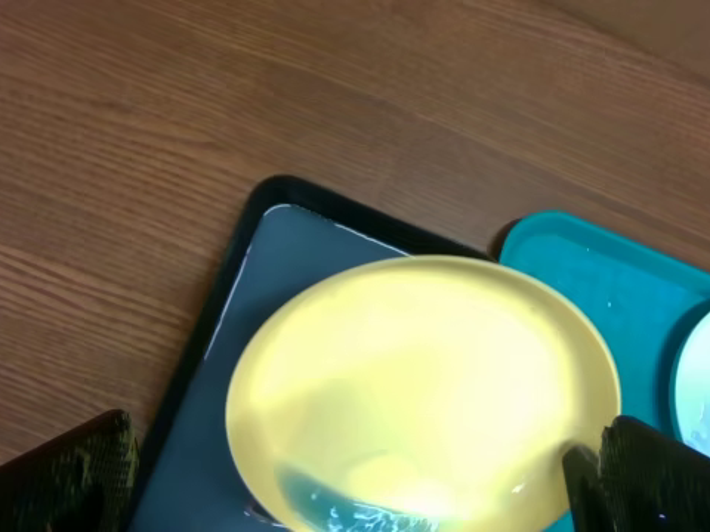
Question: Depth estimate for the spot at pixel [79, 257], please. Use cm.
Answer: Relative to the camera, the spot at pixel [79, 257] sits at a depth of 32.7 centimeters.

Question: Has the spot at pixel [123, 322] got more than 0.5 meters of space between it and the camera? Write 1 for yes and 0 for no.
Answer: 0

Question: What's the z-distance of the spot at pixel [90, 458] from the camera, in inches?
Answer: The distance between the lens and the spot at pixel [90, 458] is 3.2 inches.

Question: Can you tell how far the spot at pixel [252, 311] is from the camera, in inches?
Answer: Along the camera's viewing axis, the spot at pixel [252, 311] is 13.1 inches out.

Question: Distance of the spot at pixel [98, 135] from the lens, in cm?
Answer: The spot at pixel [98, 135] lies at roughly 34.6 centimeters from the camera.

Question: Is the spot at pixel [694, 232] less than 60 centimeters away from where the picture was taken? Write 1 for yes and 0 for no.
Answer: 1

